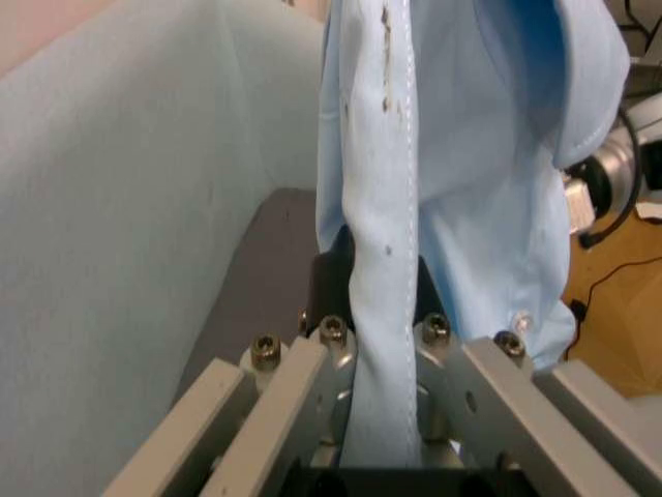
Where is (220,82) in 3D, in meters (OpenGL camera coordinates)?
(-0.214, 0.251, -0.672)

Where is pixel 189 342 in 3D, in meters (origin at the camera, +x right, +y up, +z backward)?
(-0.249, -0.124, -0.606)

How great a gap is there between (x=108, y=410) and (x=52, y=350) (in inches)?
4.05

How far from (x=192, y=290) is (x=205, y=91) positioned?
27.9 cm

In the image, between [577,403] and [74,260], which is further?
[74,260]

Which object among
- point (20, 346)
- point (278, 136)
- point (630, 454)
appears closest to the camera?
point (630, 454)

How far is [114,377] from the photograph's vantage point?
46.5 centimetres

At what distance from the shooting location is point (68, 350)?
40.9 cm

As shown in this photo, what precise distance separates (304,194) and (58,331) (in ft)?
1.710

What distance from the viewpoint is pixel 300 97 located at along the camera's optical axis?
70.0 centimetres

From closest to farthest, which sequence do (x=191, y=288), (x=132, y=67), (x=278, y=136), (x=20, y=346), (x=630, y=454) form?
(x=630, y=454), (x=20, y=346), (x=132, y=67), (x=191, y=288), (x=278, y=136)

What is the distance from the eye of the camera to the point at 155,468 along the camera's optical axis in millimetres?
60

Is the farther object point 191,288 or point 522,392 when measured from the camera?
point 191,288

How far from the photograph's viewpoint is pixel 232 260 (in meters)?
0.725

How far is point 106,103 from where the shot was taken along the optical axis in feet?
1.489

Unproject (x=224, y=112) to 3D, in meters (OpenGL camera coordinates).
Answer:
(-0.211, 0.212, -0.689)

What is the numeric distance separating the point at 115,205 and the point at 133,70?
0.156m

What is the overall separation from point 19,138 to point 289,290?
420 millimetres

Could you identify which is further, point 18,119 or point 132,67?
point 132,67

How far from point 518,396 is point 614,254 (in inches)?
55.88

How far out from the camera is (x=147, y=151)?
514 millimetres

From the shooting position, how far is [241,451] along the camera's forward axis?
6.2 cm

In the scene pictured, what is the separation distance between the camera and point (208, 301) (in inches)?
25.66
